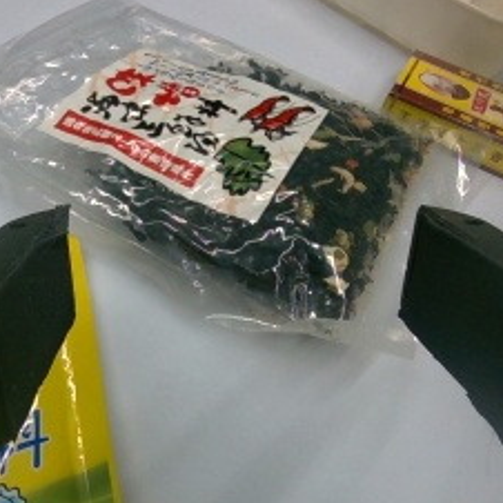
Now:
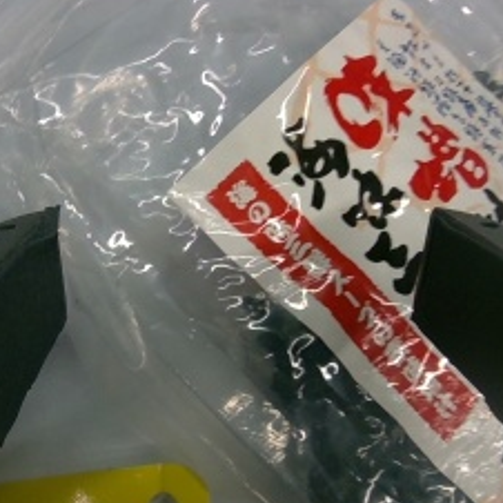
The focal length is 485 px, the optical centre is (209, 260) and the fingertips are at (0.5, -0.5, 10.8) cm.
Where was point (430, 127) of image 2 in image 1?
[165, 84]
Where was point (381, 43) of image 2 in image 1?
[139, 64]
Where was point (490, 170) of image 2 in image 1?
[201, 91]
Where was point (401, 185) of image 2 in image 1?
[148, 103]
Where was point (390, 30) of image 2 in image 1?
[143, 59]
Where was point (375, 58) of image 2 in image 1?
[134, 69]
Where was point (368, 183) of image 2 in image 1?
[130, 105]
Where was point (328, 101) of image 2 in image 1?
[107, 84]
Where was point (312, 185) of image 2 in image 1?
[103, 112]
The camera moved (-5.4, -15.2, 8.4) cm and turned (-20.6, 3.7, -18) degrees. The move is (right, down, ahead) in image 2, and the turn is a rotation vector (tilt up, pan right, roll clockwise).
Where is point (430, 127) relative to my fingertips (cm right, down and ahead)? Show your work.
Same point in image 1: (165, 84)
Lens distortion: small
With the camera's turn undone = (165, 84) rotated by (20.6, -3.7, 18) degrees = (222, -166)
Shift in y = -166 - 127 = -293 px
Pixels from centre = -166 - 260 = -426 px
Depth = (focal length * move down - pixels from centre * move ahead) / shift = (485 * (-15.2) - (-426) * 8.4) / (-293) = (-7372 - (-3578.4)) / (-293) = -3793.6 / (-293) = 12.9 cm
Right of the camera = (x - centre x) * depth / focal length = (430 - 209) * 12.9 / 485 = 5.9 cm
Down from the camera = (y - centre y) * depth / focal length = (127 - 260) * 12.9 / 485 = -3.5 cm
From the fingertips = (right, down, depth) - fingertips = (5.9, -3.5, 12.9) - (0.5, -0.5, 10.8) = (5.4, -3.0, 2.1) cm
Would closing now pinch that exact spot? no
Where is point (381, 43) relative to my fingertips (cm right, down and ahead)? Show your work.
Same point in image 1: (139, 64)
Lens distortion: small
With the camera's turn undone = (139, 64) rotated by (20.6, -3.7, 18) degrees = (198, -209)
Shift in y = -209 - 43 = -252 px
Pixels from centre = -209 - 260 = -469 px
Depth = (focal length * move down - pixels from centre * move ahead) / shift = (485 * (-15.2) - (-469) * 8.4) / (-252) = (-7372 - (-3939.6)) / (-252) = -3432.4 / (-252) = 13.6 cm
Right of the camera = (x - centre x) * depth / focal length = (381 - 209) * 13.6 / 485 = 4.8 cm
Down from the camera = (y - centre y) * depth / focal length = (43 - 260) * 13.6 / 485 = -6.1 cm
From the fingertips = (right, down, depth) - fingertips = (4.8, -6.1, 13.6) - (0.5, -0.5, 10.8) = (4.3, -5.6, 2.8) cm
Would closing now pinch that exact spot? no
